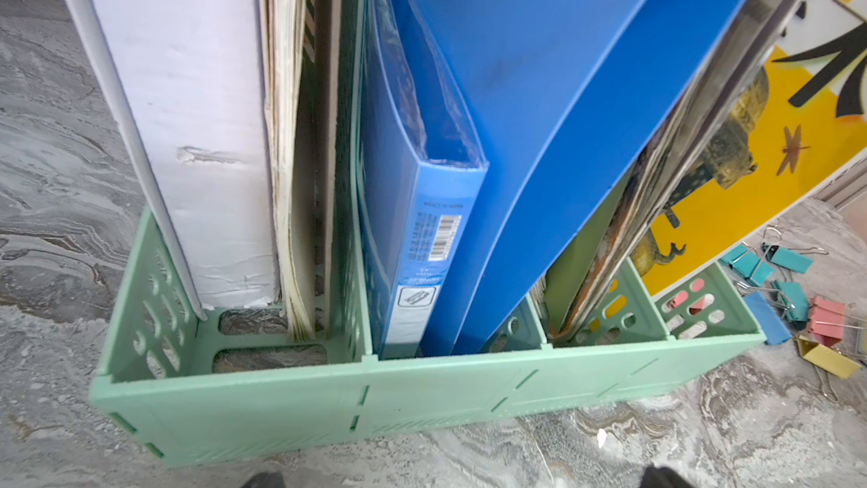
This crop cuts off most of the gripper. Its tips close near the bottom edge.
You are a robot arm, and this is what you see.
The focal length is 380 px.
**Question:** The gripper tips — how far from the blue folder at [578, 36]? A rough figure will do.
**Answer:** 101 millimeters

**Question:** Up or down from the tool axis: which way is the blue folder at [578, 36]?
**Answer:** up

